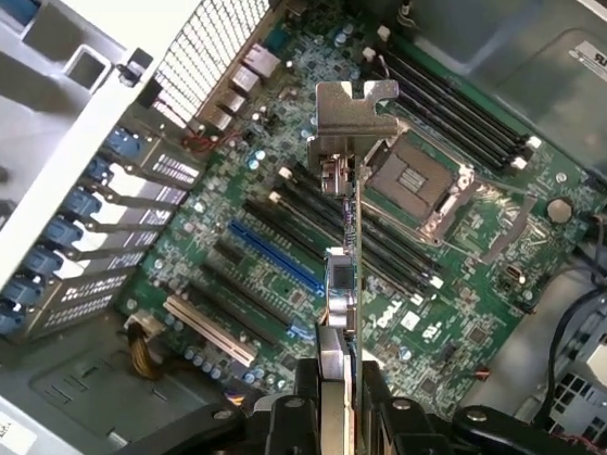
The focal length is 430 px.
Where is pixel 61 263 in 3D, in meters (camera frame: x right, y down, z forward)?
(-0.140, 0.021, 0.246)

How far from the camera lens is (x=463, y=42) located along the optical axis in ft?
1.035

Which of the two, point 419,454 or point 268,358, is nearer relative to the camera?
point 419,454

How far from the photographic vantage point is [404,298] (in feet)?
1.148

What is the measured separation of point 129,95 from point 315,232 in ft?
0.610

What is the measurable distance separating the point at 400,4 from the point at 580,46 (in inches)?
5.21

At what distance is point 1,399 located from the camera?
0.212 meters

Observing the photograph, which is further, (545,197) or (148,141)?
(545,197)

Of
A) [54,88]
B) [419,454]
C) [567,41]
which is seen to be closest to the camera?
[419,454]

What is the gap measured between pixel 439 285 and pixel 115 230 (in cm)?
23.7

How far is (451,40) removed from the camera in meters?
0.323

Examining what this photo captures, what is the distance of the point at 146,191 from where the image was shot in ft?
0.918

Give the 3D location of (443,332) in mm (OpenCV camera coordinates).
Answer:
(116, 87, 349)

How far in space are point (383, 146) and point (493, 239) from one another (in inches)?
4.64

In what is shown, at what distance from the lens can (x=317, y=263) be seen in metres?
0.352

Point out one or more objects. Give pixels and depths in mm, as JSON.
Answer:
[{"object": "gpu", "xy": [345, 272], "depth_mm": 145}, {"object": "CPU socket", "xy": [408, 178], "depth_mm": 350}]

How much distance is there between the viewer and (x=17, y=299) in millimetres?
235

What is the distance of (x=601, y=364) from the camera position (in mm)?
263
